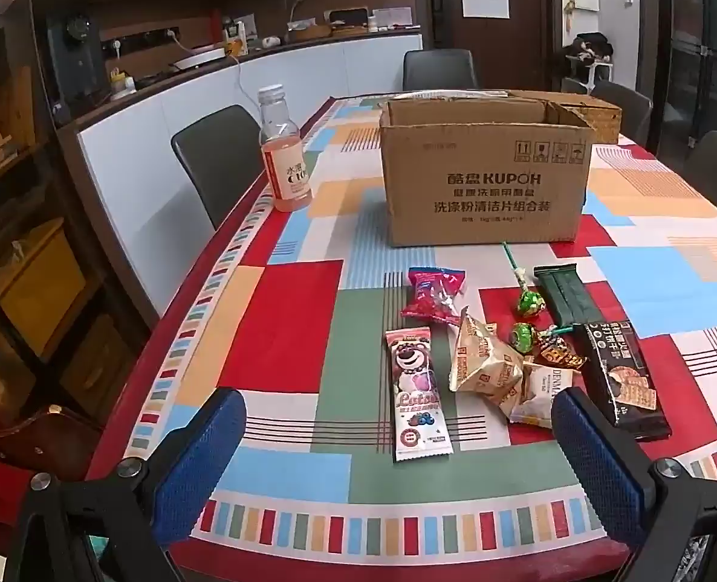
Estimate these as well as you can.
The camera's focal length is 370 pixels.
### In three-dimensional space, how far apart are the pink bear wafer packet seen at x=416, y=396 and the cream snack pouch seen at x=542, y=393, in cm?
9.5

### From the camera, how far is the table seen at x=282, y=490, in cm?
23.9

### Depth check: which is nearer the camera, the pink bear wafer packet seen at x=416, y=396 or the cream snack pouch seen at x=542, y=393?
cream snack pouch

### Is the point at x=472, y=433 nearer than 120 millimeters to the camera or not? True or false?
False.

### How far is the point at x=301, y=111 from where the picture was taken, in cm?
211.4

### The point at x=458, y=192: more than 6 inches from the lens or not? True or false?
True.

